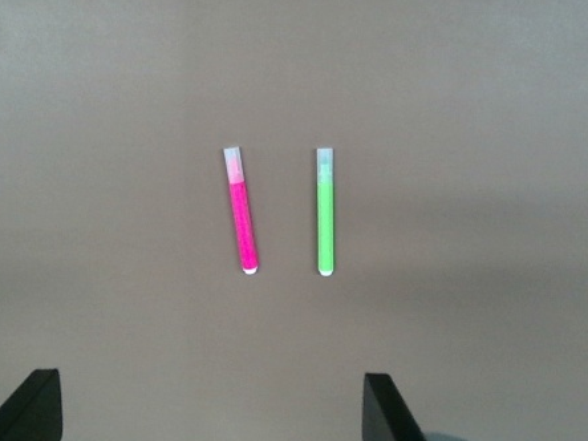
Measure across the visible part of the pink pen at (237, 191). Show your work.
True size ≈ 13.2 cm
Edges: (231, 147), (250, 273)
Size in the image = √((250 − 231)² + (273 − 147)²) = 127 px
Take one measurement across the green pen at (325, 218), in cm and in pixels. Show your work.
True size ≈ 13.1 cm
Edges: (324, 148), (326, 275)
Size in the image = √((326 − 324)² + (275 − 148)²) = 127 px
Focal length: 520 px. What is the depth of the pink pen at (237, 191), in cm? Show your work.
Distance = focal length × true size ÷ size in the image = 520 × 13.2 ÷ 127 = 54.0 cm
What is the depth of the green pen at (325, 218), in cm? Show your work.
Distance = focal length × true size ÷ size in the image = 520 × 13.1 ÷ 127 = 53.6 cm
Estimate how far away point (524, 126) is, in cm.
50.9
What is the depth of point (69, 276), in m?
0.548
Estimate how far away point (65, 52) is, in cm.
50.2
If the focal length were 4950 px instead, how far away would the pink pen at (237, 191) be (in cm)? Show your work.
Distance = focal length × true size ÷ size in the image = 4950 × 13.2 ÷ 127 = 514.5 cm
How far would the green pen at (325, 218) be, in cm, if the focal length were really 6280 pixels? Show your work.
Distance = focal length × true size ÷ size in the image = 6280 × 13.1 ÷ 127 = 647.8 cm
